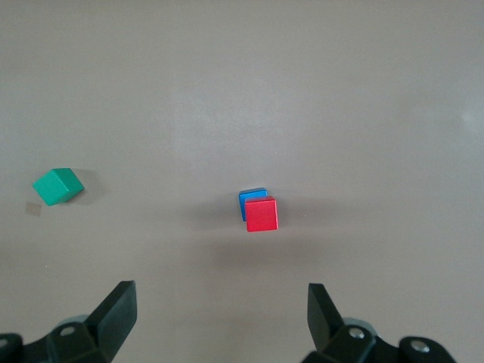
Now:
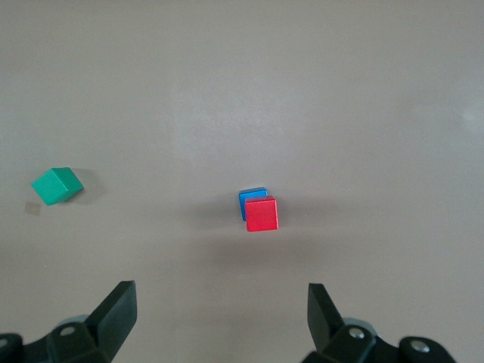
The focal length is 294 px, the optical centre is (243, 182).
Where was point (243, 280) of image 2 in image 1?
[243, 280]
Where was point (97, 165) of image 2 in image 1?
[97, 166]
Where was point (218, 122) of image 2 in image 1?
[218, 122]
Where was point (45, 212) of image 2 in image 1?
[46, 212]
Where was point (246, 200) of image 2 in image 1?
[246, 201]
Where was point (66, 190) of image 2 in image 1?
[67, 190]
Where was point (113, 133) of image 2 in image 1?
[113, 134]
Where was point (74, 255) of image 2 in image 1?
[75, 256]
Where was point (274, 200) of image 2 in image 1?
[274, 201]
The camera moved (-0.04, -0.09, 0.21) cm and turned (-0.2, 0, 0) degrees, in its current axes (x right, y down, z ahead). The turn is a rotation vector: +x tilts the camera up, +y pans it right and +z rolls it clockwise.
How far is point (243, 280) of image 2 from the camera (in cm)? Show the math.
Same point in image 1: (243, 280)
Lens distortion: small
With the camera's turn undone = (243, 280) rotated by (0.2, 0, 0) degrees = (243, 279)
Shift in y = 279 - 280 = -1 px, too small to triangulate
Depth ≈ 57.2 cm
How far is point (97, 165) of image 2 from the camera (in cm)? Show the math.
Same point in image 1: (97, 166)
Lens distortion: small
With the camera's turn undone = (97, 166) rotated by (0.2, 0, 0) degrees = (97, 165)
Shift in x = 97 - 97 = 0 px, too small to triangulate
Depth ≈ 55.3 cm
